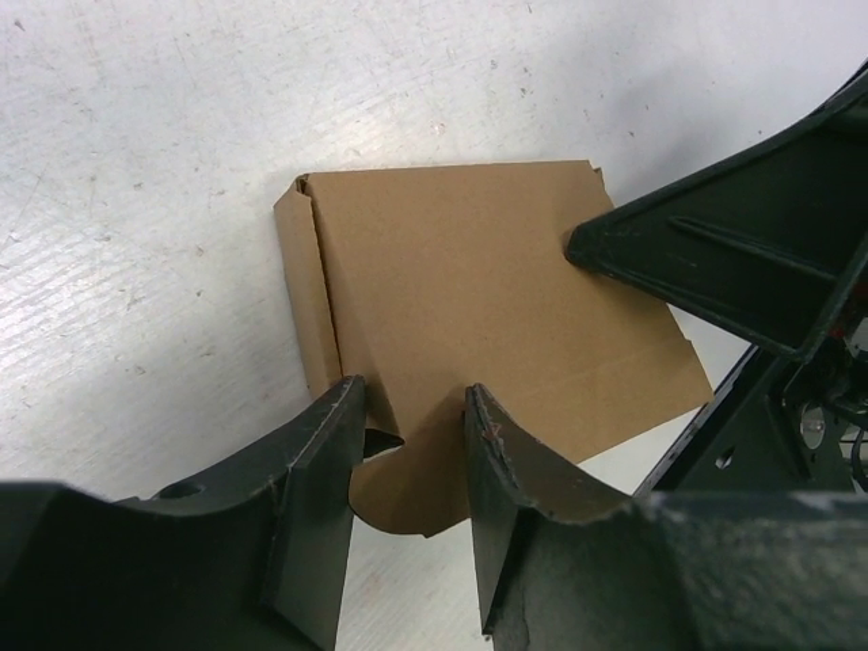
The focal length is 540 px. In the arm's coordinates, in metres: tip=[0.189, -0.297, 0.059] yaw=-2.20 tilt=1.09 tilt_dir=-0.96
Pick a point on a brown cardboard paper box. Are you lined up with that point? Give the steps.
Brown cardboard paper box: at (431, 281)
Going straight down, the gripper lands at: (412, 393)
Offset right in the image ≈ 0.010 m
Offset up in the image ≈ 0.034 m
Image right, in the arm's axes = (cos(yaw), sin(yaw)) = (cos(-2.20), sin(-2.20)) = (-0.589, -0.808)
Image up, in the arm's axes = (-sin(yaw), cos(yaw)) = (0.808, -0.589)
Move = offset right · image right + offset up · image up = 0.010 · (-0.589, -0.808) + 0.034 · (0.808, -0.589) = (0.022, -0.028) m
New position = tip + move = (0.189, -0.297) + (0.022, -0.028) = (0.211, -0.325) m
Length of the move = √(0.022² + (-0.028)²) = 0.036 m
Lined up (within 0.02 m)? 0.036 ≥ 0.02, so no
